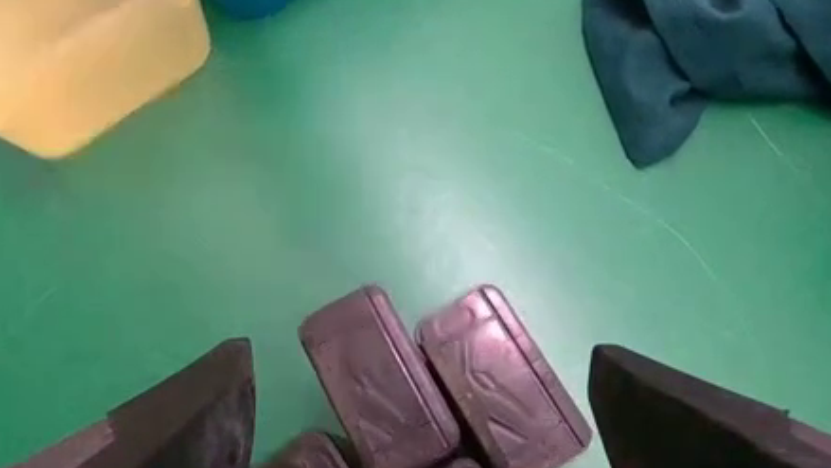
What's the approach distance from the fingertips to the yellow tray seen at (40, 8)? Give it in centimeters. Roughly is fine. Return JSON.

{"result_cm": 29}

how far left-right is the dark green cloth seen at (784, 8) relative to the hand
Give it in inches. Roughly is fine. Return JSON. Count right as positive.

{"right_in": 7}

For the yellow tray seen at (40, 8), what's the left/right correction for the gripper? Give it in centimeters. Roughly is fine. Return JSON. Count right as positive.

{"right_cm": -20}

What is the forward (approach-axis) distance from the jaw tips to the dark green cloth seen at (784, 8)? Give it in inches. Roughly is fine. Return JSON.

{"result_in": 8}

